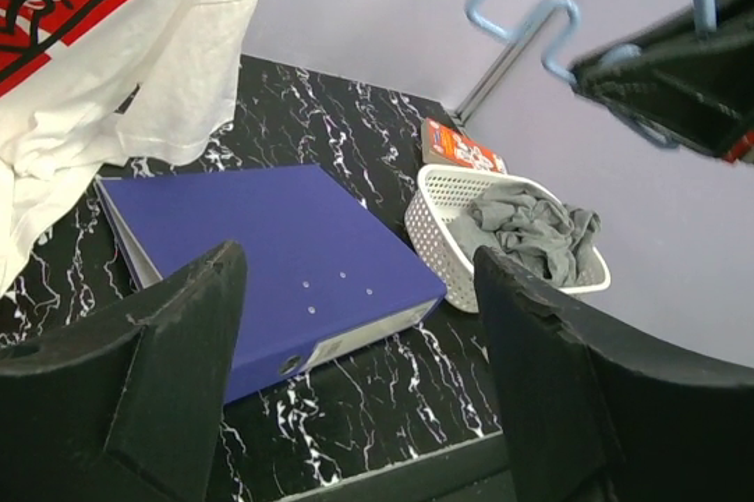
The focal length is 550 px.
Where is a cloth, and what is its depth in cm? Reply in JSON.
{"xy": [517, 219], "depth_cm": 84.8}
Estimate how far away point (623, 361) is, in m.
0.070
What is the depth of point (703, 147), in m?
0.275
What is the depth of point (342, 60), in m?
1.063
